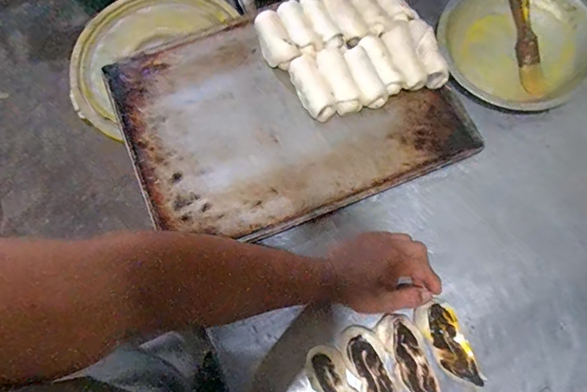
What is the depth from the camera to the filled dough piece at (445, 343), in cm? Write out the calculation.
Opposite edges: (430, 301), (480, 387)
True span across the view ~ 11.6 cm
Apparent span = sqrt((480 - 430)**2 + (387 - 301)**2) = 99 px
Focal length ~ 410 px
Distance = focal length * true span / apparent span = 410 * 11.6 / 99 = 48.0 cm
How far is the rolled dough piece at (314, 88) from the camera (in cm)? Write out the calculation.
Opposite edges: (294, 58), (327, 120)
True span across the view ~ 9.8 cm
Apparent span = sqrt((327 - 294)**2 + (120 - 58)**2) = 70 px
Distance = focal length * true span / apparent span = 410 * 9.8 / 70 = 57.4 cm
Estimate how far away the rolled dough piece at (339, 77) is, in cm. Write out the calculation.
Opposite edges: (325, 48), (353, 112)
True span across the view ~ 9.6 cm
Apparent span = sqrt((353 - 325)**2 + (112 - 48)**2) = 70 px
Distance = focal length * true span / apparent span = 410 * 9.6 / 70 = 56.2 cm
